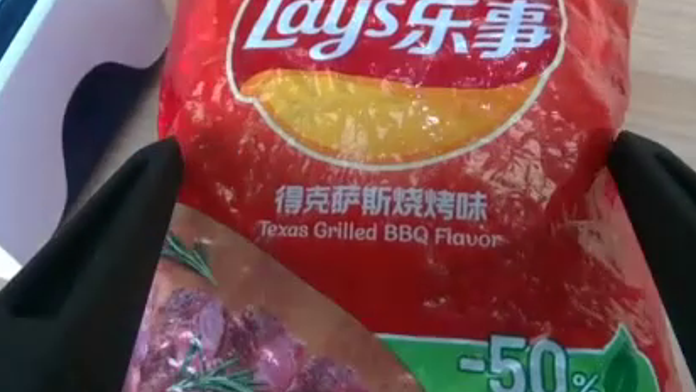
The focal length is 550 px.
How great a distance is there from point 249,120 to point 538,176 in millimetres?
70

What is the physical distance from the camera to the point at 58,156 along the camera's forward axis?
177 millimetres

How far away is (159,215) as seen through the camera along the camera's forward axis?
11.2cm

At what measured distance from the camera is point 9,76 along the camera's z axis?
152 millimetres

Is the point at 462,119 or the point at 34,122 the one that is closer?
the point at 462,119

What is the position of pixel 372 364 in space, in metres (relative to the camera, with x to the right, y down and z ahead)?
(0.005, 0.036, 0.120)

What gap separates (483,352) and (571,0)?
0.097m

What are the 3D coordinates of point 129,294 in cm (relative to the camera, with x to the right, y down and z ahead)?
(-3.7, 1.7, 9.5)

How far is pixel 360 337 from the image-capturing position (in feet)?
0.399

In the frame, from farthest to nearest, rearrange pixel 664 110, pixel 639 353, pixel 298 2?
pixel 664 110 > pixel 298 2 > pixel 639 353

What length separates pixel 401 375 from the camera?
0.391ft

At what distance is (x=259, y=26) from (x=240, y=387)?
0.091 metres

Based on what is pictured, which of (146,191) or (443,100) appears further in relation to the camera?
(443,100)

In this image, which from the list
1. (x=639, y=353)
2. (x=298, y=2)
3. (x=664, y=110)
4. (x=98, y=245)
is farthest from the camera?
(x=664, y=110)

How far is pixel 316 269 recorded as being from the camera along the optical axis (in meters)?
0.126

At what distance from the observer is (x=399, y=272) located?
0.123 metres

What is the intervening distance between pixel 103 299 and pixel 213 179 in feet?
0.176

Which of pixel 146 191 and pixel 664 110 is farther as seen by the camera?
pixel 664 110

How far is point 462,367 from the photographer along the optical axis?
11.8 centimetres

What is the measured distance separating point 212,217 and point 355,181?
3.5cm

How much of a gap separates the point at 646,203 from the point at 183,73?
0.382 feet

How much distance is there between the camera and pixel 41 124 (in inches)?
6.57

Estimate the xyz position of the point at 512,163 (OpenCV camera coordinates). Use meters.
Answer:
(0.038, -0.008, 0.127)
